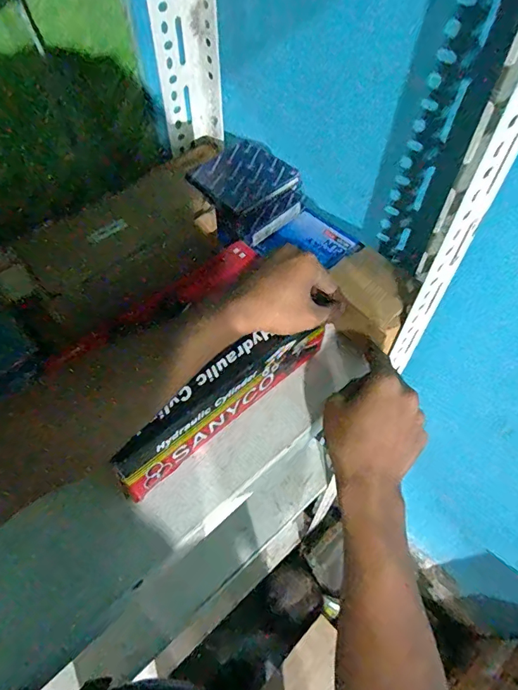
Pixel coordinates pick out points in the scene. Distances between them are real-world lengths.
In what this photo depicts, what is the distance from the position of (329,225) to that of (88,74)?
1.073ft

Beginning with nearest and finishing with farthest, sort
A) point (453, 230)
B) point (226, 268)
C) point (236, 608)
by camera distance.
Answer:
point (453, 230)
point (226, 268)
point (236, 608)

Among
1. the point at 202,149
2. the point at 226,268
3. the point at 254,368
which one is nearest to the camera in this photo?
the point at 254,368

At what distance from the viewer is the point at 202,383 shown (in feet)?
1.42

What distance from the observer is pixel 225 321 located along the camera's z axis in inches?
16.10

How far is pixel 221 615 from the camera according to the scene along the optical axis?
3.868 ft

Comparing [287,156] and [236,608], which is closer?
[287,156]

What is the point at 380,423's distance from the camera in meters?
0.38

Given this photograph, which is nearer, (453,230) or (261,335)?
(453,230)

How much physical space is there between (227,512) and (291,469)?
49.0 centimetres

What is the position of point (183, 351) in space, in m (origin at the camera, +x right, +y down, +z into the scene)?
(-0.068, 0.006, 0.404)

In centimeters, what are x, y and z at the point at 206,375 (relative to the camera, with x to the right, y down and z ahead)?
(-5.1, 3.0, 43.4)

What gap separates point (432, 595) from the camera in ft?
3.30

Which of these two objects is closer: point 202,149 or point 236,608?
point 202,149

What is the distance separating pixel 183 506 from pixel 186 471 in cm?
3.4

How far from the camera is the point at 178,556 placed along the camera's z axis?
1.409 ft

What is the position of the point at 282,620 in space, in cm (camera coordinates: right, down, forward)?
(5.9, 70.9, 115.0)

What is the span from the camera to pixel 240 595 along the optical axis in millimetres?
1207

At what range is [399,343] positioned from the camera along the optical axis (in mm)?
494

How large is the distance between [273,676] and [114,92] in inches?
48.69

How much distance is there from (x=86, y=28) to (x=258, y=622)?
4.182ft

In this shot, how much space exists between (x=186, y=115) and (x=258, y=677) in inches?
47.79

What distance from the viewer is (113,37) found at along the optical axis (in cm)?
49.0
